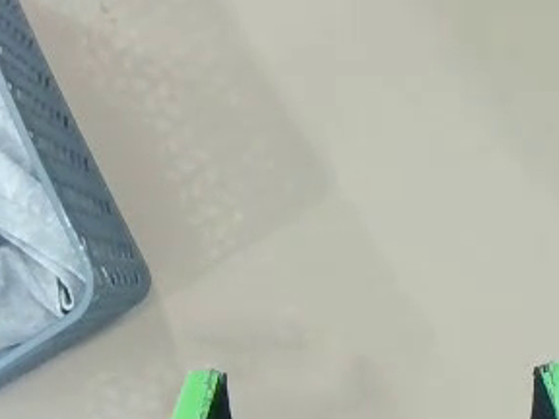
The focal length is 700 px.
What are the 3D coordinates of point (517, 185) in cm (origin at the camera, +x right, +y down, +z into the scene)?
(16.0, -1.6, 45.4)

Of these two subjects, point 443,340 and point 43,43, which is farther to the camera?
point 43,43

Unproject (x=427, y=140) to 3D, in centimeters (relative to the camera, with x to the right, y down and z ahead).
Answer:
(10.0, -4.7, 46.5)

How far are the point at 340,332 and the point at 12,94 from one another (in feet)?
0.843

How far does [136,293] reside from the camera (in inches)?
18.03

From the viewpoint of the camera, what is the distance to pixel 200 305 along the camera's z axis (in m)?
0.478

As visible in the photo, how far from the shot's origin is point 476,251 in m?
0.454

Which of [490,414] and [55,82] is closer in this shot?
[490,414]

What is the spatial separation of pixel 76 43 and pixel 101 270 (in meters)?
0.207

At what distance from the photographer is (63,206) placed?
0.371 meters

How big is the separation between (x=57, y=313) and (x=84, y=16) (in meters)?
0.224

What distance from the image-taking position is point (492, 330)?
448 millimetres

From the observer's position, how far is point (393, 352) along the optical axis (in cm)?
45.7

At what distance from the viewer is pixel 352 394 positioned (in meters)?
0.458

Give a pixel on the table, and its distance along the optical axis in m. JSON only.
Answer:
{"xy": [464, 53], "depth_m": 0.467}

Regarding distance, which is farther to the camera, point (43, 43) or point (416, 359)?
point (43, 43)

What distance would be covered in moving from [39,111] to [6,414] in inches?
9.09

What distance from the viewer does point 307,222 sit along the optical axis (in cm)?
47.2
